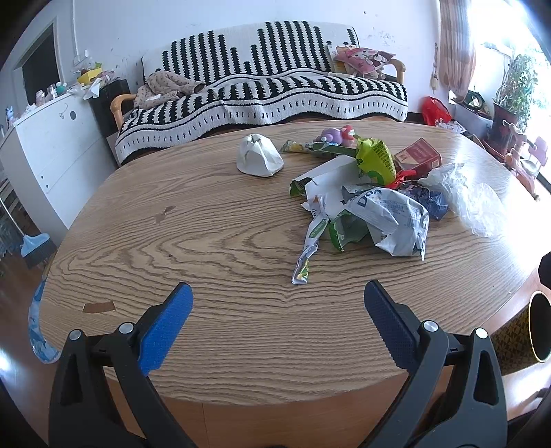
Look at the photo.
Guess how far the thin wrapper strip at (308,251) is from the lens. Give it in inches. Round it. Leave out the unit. 8
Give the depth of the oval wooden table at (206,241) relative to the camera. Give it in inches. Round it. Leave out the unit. 10
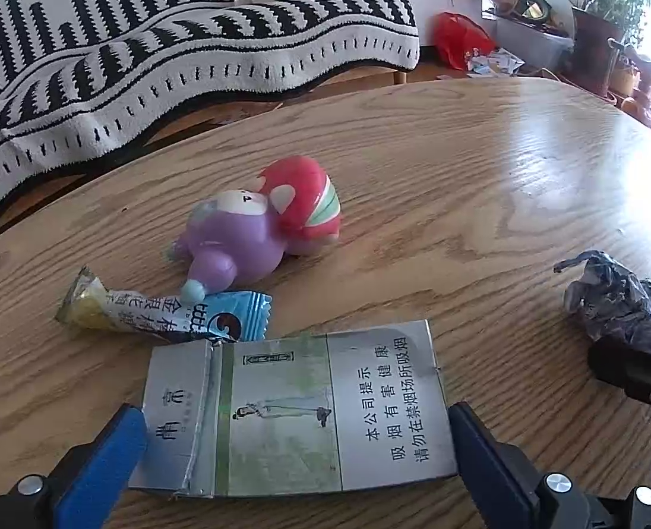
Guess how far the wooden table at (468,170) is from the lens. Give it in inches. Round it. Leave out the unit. 9
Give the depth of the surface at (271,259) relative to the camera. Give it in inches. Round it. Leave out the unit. 5
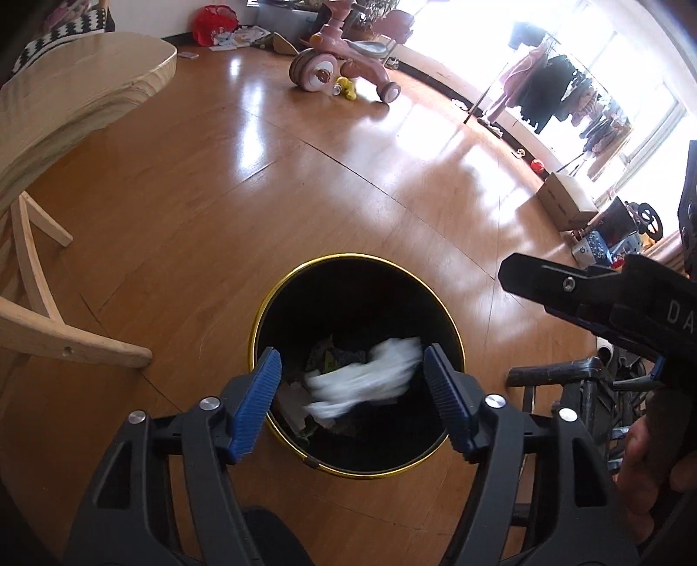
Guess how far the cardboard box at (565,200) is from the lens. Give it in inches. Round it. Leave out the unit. 56
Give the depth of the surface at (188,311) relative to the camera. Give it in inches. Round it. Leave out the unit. 17
